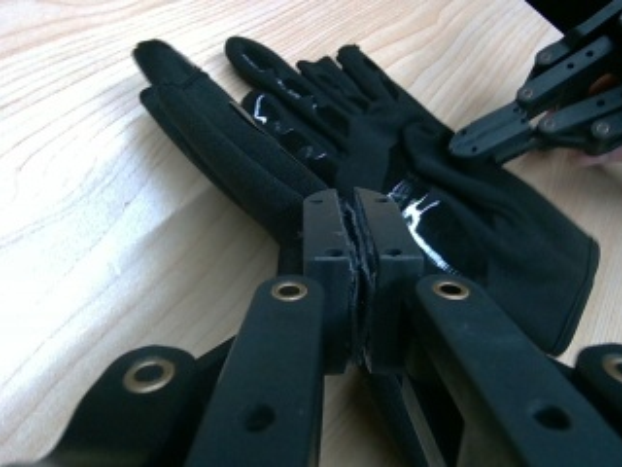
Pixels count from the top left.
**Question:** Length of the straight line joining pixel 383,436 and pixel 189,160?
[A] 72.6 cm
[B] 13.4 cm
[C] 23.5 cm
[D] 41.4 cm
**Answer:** [B]

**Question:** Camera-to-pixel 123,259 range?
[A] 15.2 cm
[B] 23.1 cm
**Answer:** [A]

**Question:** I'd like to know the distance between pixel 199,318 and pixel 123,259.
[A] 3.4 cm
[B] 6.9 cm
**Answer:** [A]

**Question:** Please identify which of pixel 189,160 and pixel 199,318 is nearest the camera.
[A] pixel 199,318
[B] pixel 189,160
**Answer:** [A]

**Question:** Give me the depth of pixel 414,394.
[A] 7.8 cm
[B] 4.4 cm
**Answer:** [A]

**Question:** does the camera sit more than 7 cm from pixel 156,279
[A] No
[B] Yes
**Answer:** [B]

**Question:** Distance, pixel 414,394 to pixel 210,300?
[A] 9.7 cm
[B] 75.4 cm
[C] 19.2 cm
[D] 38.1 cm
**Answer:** [A]

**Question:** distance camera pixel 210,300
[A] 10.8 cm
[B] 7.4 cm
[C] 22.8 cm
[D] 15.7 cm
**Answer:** [D]

